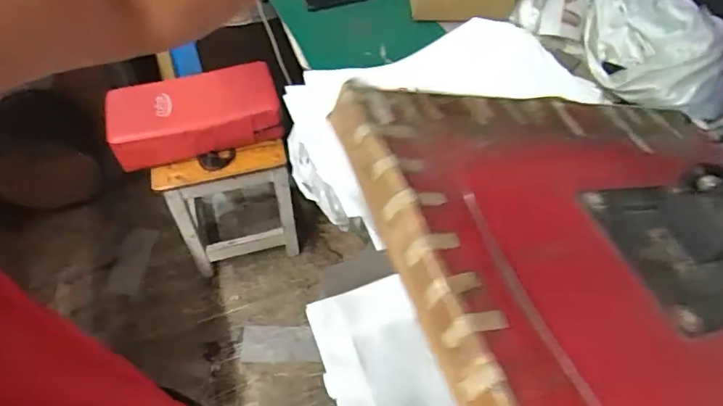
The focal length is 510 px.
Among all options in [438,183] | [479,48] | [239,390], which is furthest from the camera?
[239,390]

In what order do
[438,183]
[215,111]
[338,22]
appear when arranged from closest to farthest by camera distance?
[438,183] → [338,22] → [215,111]

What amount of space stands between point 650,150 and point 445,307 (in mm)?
348

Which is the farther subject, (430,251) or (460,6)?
(460,6)

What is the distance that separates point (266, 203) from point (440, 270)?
1492mm

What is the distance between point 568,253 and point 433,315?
0.410 ft

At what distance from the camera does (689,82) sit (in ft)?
2.851

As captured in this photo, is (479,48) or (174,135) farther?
(174,135)

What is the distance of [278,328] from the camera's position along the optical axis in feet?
4.950

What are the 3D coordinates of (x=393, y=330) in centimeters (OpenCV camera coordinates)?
(3.6, 14.2, 56.9)

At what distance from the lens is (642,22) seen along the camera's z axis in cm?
93.8

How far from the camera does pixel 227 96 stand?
50.10 inches

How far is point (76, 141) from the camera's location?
1.582 meters

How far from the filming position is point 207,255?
1.520 m

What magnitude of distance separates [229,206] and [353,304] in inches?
50.12

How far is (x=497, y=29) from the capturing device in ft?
3.149

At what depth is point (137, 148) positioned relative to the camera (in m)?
1.211

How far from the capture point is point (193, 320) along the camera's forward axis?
1.520 m

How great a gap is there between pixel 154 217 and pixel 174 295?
0.890ft

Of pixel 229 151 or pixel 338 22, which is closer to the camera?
pixel 338 22

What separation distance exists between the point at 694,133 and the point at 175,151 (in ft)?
3.472

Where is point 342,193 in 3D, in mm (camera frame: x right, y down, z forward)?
(-27, -14, 714)

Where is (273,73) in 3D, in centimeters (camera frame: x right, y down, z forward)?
(-22.7, -33.4, 132.3)
